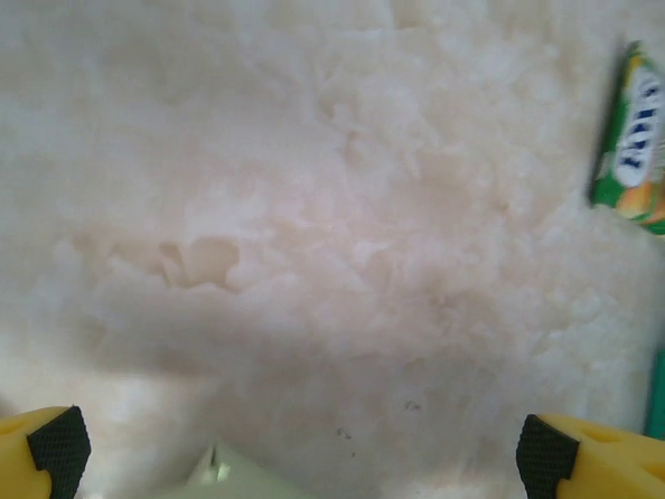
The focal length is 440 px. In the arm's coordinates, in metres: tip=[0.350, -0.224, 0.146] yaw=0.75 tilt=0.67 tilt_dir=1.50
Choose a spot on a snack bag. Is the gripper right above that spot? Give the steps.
Snack bag: at (631, 178)
Where the gripper would land: (164, 339)
Error right in the picture ≈ 0.358 m
Error up in the picture ≈ 0.107 m
Picture right, in the arm's axes = (cos(yaw), sin(yaw)) = (cos(0.75), sin(0.75)) = (0.732, 0.682)
Picture up, in the arm's axes = (-sin(yaw), cos(yaw)) = (-0.682, 0.732)
Move = error right × picture right + error up × picture up = 0.358 × (0.732, 0.682) + 0.107 × (-0.682, 0.732) = (0.189, 0.322) m
Target = tip + move = (0.350, -0.224) + (0.189, 0.322) = (0.539, 0.098) m
Length of the move = √(0.189² + 0.322²) = 0.373 m
Lined up (within 0.02 m)? 0.373 ≥ 0.02, so no
